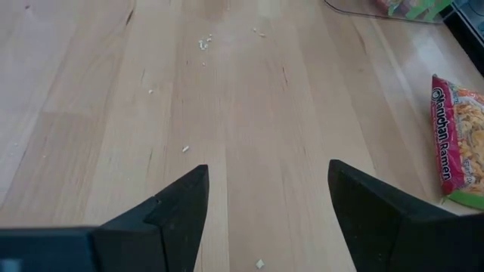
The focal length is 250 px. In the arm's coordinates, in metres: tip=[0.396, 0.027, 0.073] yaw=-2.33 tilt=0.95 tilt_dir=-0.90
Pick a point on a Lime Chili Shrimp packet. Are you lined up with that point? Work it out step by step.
Lime Chili Shrimp packet: pixel (457, 103)
Going straight down, the gripper lands at: (234, 221)
Gap right in the picture ≈ 0.220 m
Gap up in the picture ≈ 0.119 m
Picture right, in the arm's axes = (cos(yaw), sin(yaw)) = (cos(-2.33), sin(-2.33)) = (-0.688, -0.725)
Picture up, in the arm's axes = (-sin(yaw), cos(yaw)) = (0.725, -0.688)
Move = gap right × picture right + gap up × picture up = 0.220 × (-0.688, -0.725) + 0.119 × (0.725, -0.688) = (-0.065, -0.241) m
Target = tip + move = (0.396, 0.027) + (-0.065, -0.241) = (0.331, -0.214) m
Length of the move = √((-0.065)² + (-0.241)²) = 0.250 m
Lined up (within 0.02 m)? 0.250 ≥ 0.02, so no
